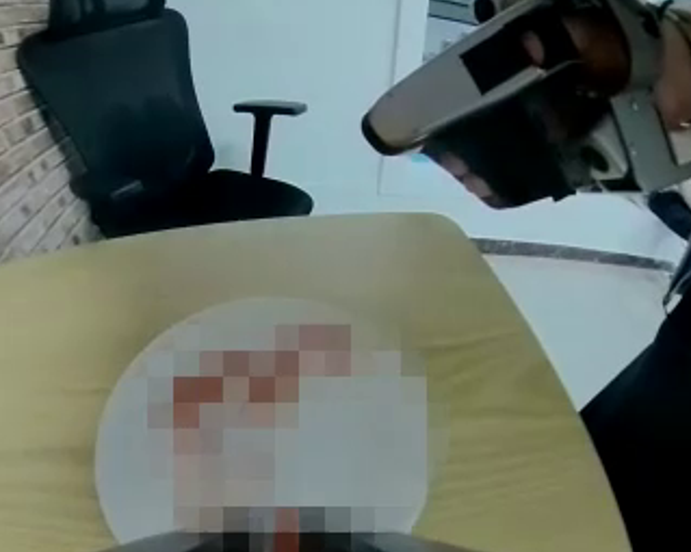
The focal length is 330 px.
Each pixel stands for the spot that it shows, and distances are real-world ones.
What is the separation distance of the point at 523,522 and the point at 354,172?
139.5cm

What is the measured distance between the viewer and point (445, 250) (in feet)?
0.879

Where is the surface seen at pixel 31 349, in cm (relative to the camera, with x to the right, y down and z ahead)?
(-21.1, 3.9, 15.4)

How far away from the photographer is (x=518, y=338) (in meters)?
0.201

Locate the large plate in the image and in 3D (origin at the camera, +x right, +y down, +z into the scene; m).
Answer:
[122,431], at (-0.104, 0.070, 0.117)

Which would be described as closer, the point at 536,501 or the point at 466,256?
the point at 536,501

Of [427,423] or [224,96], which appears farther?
[224,96]

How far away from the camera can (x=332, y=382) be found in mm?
157

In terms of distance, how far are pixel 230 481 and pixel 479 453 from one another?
117mm

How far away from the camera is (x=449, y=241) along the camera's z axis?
280 millimetres

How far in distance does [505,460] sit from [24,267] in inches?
15.80

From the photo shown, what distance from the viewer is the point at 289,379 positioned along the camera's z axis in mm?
155

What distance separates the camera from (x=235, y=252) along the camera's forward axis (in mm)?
244

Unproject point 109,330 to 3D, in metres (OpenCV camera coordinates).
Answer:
(-0.152, 0.029, 0.175)

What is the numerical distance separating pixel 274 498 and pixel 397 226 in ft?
0.771

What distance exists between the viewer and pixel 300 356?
6.54 inches

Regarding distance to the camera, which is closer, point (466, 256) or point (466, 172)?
point (466, 172)

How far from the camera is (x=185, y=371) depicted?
0.489ft
